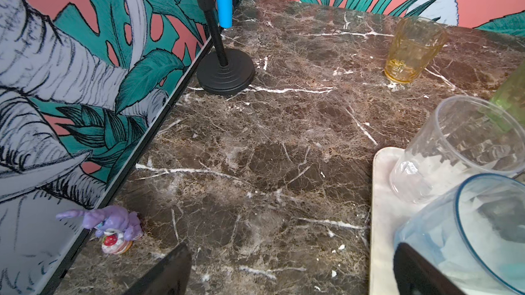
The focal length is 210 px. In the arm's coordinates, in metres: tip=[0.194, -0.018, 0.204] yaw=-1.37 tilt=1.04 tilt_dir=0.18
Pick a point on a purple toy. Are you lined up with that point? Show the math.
Purple toy: at (111, 219)
Spot straight below the gripper: (282, 271)
Error right in the picture ~ -0.193 m
Error up in the picture ~ 0.048 m
Picture right, in the arm's axes = (cos(yaw), sin(yaw)) = (cos(-1.37), sin(-1.37)) = (0.199, -0.980)
Picture up, in the arm's axes = (-sin(yaw), cos(yaw)) = (0.980, 0.199)
Move = error right * picture right + error up * picture up = -0.193 * (0.199, -0.980) + 0.048 * (0.980, 0.199) = (0.009, 0.199) m
New position = tip + move = (0.194, -0.018) + (0.009, 0.199) = (0.203, 0.181) m
Length of the move = sqrt(0.009**2 + 0.199**2) = 0.199 m
Lined up (within 0.02 m)? 0.199 >= 0.02, so no
